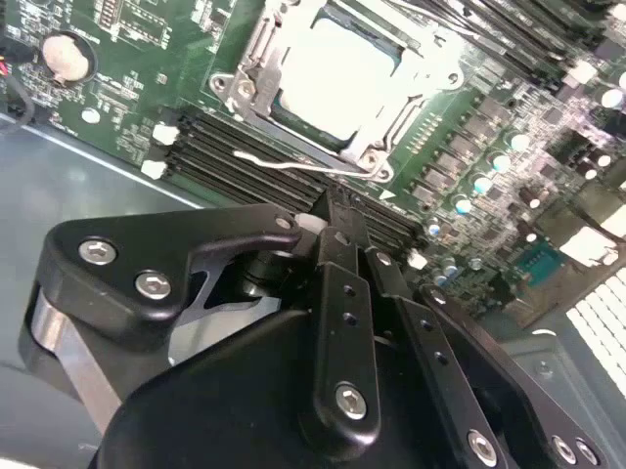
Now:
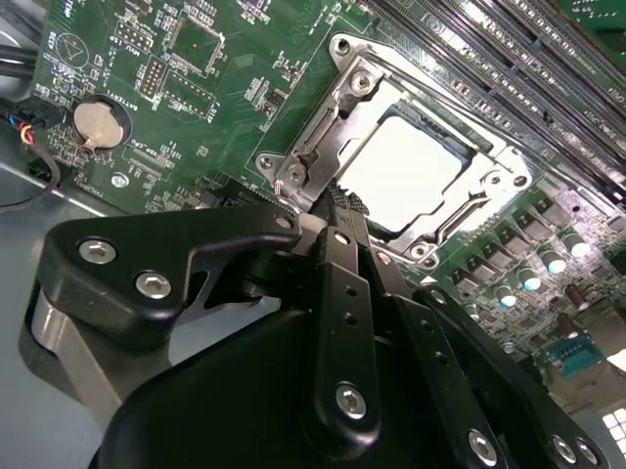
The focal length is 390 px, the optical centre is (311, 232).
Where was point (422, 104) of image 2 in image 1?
[349, 6]
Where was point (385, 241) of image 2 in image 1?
[337, 152]
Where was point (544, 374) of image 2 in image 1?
[515, 290]
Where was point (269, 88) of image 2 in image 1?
[213, 8]
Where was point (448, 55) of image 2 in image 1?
out of view
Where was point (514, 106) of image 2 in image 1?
[434, 2]
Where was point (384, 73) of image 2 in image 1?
out of view
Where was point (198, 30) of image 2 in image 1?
out of view
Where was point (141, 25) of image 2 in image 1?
out of view
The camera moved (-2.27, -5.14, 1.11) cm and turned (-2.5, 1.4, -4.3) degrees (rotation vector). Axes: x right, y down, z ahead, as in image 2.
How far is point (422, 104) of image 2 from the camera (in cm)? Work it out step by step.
In image 1: (349, 6)
Lens distortion: small
Without the rotation = (349, 6) rotated by (2.5, -1.4, 4.3) degrees = (358, -13)
Shift in y = -13 - 104 = -117 px
Pixels from centre = -13 - 232 = -245 px
Depth = (focal length * move down - pixels from centre * move ahead) / shift = (390 * (-5.14) - (-245) * 1.11) / (-117) = (-2004.6 - (-271.95)) / (-117) = -1732.65 / (-117) = 14.8 cm
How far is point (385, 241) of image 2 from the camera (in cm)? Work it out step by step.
In image 1: (337, 152)
Lens distortion: small
Without the rotation = (337, 152) rotated by (2.5, -1.4, 4.3) degrees = (334, 136)
Shift in y = 136 - 241 = -105 px
Pixels from centre = 136 - 232 = -96 px
Depth = (focal length * move down - pixels from centre * move ahead) / shift = (390 * (-5.14) - (-96) * 1.11) / (-105) = (-2004.6 - (-106.56)) / (-105) = -1898.04 / (-105) = 18.1 cm
